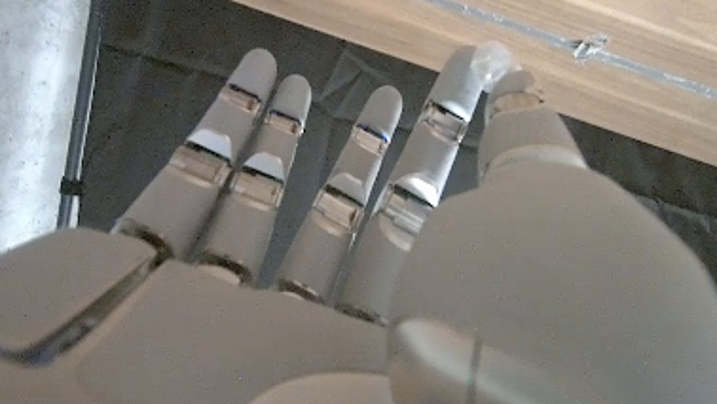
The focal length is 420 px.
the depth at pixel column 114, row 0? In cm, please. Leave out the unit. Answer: 62.5
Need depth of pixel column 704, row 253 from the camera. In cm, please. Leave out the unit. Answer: 69.4
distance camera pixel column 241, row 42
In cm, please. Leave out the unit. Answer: 63.5
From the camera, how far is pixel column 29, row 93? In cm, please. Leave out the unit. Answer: 60.2
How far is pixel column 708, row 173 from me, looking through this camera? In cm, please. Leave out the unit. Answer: 67.4
